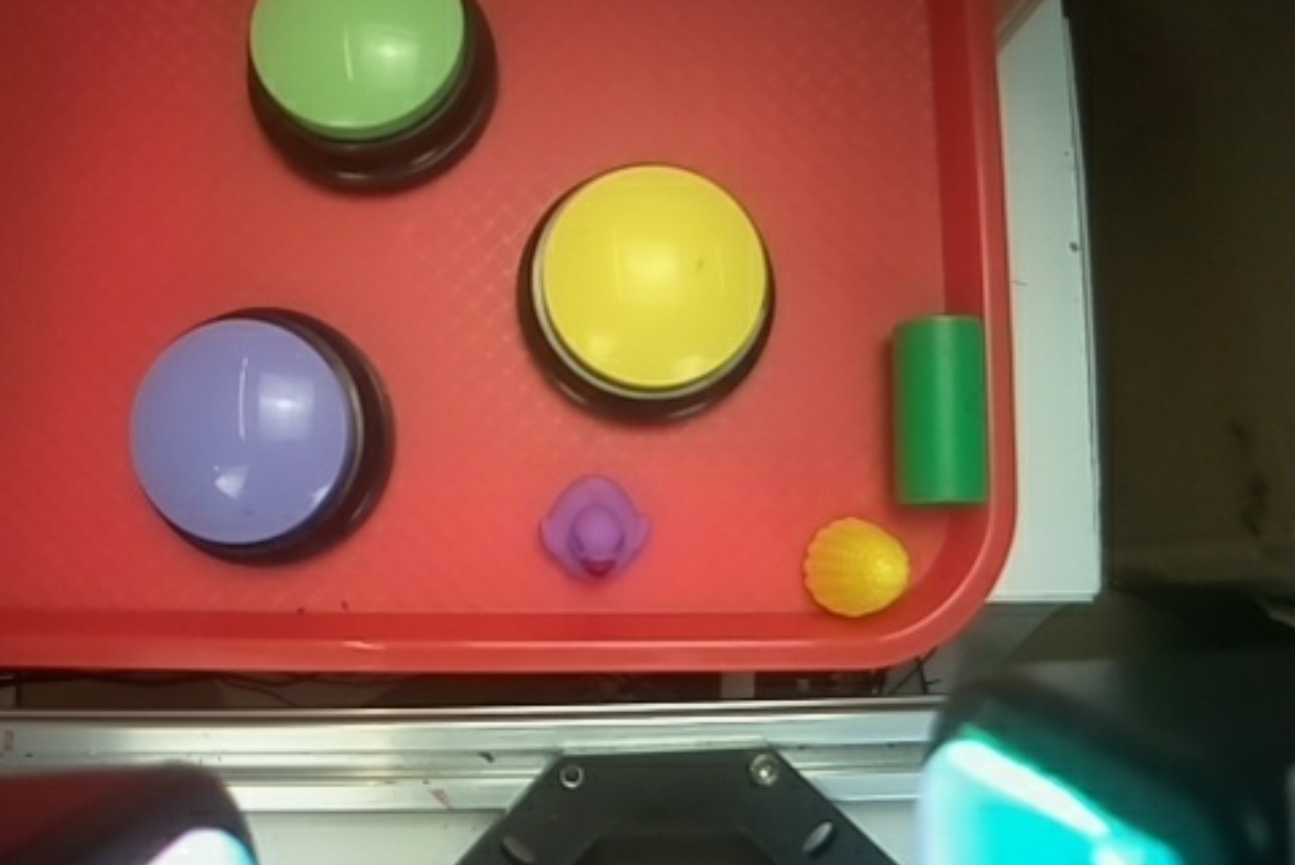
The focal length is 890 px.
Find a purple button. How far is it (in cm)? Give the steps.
Pixel: (243, 432)
Edge pixels: (250, 316), (250, 556)
Apparent size = 556 − 316 = 240 px
Physical size ≈ 7.6 cm
Depth = focal length × physical size ÷ apparent size = 890 × 7.6 ÷ 240 = 28.2 cm
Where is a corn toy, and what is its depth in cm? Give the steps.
Pixel: (857, 564)
Edge pixels: (803, 568), (911, 568)
Apparent size = 911 − 803 = 108 px
Physical size ≈ 3.6 cm
Depth = focal length × physical size ÷ apparent size = 890 × 3.6 ÷ 108 = 29.7 cm
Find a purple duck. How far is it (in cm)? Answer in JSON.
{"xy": [593, 529], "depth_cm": 28.5}
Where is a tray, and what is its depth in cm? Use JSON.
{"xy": [52, 610], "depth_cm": 30.0}
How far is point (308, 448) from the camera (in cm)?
27.6
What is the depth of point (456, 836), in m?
0.29
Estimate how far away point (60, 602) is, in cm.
30.1
